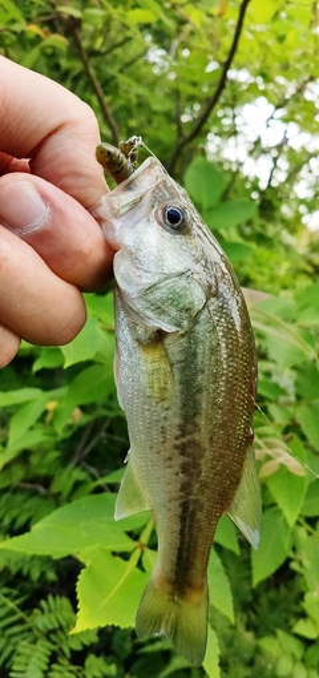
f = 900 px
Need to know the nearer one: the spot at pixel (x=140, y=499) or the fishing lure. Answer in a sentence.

Of the fishing lure and the spot at pixel (x=140, y=499), the one nearer the lens is the fishing lure.

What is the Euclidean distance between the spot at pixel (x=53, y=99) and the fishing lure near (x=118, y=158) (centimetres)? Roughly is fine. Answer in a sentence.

The real-world distance between the spot at pixel (x=53, y=99) and the fishing lure near (x=118, y=158) is approximately 4 centimeters.

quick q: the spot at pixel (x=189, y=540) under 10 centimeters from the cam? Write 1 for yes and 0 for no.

0

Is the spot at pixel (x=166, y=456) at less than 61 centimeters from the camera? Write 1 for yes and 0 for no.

1

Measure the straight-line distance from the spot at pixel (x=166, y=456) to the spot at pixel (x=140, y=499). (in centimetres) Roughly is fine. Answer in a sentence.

Between the spot at pixel (x=166, y=456) and the spot at pixel (x=140, y=499), the distance is 2 centimeters.

